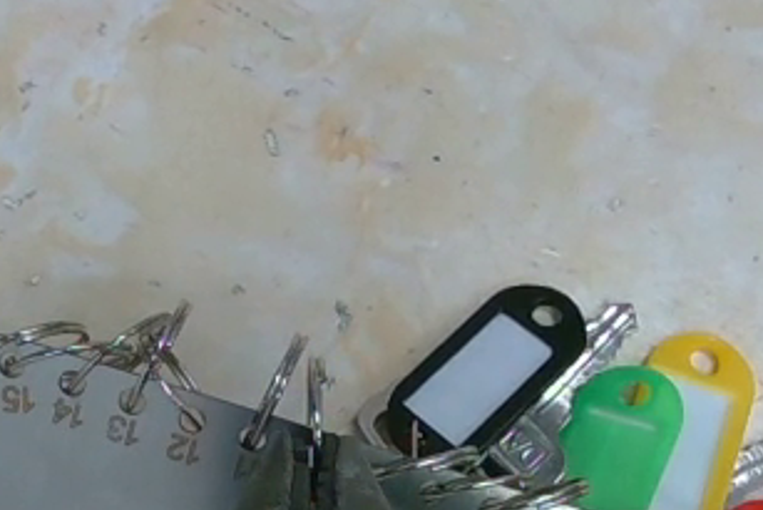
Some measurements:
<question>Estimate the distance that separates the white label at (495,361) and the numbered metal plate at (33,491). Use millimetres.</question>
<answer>The distance separating the white label at (495,361) and the numbered metal plate at (33,491) is roughly 94 millimetres.</answer>
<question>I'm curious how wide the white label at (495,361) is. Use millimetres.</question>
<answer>Measured across, the white label at (495,361) comes to 14 millimetres.</answer>
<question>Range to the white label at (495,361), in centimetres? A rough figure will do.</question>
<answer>The white label at (495,361) lies at roughly 20 centimetres from the camera.</answer>
